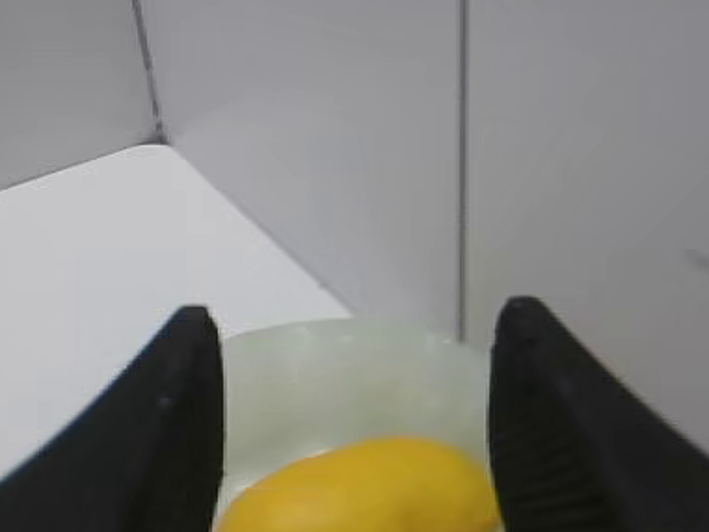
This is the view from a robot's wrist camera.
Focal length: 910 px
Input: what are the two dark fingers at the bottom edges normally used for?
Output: Gripping and picking up objects.
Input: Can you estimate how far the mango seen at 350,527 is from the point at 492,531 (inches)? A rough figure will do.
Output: 3 in
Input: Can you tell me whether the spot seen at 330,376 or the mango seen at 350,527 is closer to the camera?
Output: the mango
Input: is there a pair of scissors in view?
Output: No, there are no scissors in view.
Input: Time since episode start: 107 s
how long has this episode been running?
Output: It has been running for 107 s.
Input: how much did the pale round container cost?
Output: I can't tell its price from the photo.
